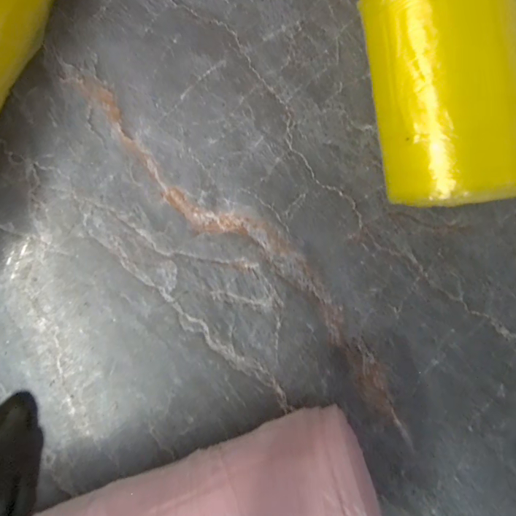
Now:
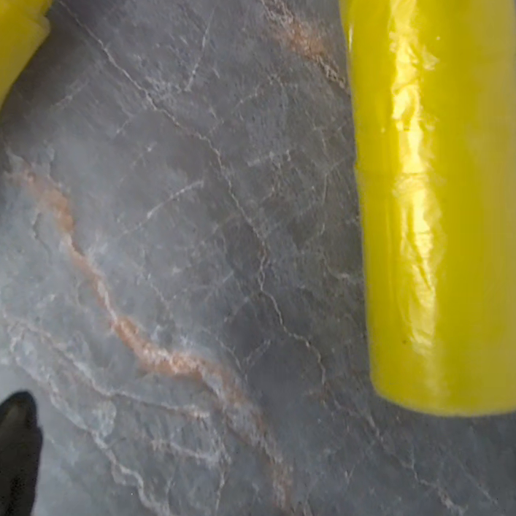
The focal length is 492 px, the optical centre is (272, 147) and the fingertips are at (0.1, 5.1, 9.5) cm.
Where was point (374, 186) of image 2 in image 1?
[371, 5]
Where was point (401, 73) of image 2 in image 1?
out of view
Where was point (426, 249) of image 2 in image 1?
[420, 46]
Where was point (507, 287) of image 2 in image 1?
[505, 70]
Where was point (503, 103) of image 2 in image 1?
out of view
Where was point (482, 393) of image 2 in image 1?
[490, 178]
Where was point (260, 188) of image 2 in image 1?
[277, 59]
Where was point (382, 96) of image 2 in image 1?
out of view
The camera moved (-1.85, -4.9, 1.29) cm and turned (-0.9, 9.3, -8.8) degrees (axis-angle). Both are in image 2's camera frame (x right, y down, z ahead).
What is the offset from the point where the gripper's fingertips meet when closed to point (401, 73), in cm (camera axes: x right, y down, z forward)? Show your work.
Match in image 1: out of view, so can't triangulate
Estimated depth ~ 13.7 cm
Right of the camera ~ 3.6 cm
Down from the camera ~ -1.9 cm
Offset = (right, down, depth) - fingertips = (3.6, -1.9, 13.7) - (0.1, 5.1, 9.5) = (3.5, -7.0, 4.2) cm
Between the fingers? no
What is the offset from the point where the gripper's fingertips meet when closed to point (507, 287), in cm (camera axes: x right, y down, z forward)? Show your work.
Match in image 1: (505, 70)
Lens distortion: small
With the camera's turn undone = (505, 70) rotated by (0.9, -9.3, 8.8) degrees = (423, 96)
Shift in y = 96 - 287 = -191 px
Pixels from centre = 96 - 147 = -51 px
Depth = (focal length * move down - pixels from centre * move ahead) / shift = (492 * (-4.9) - (-51) * 1.29) / (-191) = (-2410.8 - (-65.79)) / (-191) = -2345.01 / (-191) = 12.3 cm
Right of the camera ~ 5.9 cm
Down from the camera ~ 3.3 cm
Offset = (right, down, depth) - fingertips = (5.9, 3.3, 12.3) - (0.1, 5.1, 9.5) = (5.8, -1.8, 2.8) cm
Between the fingers? no
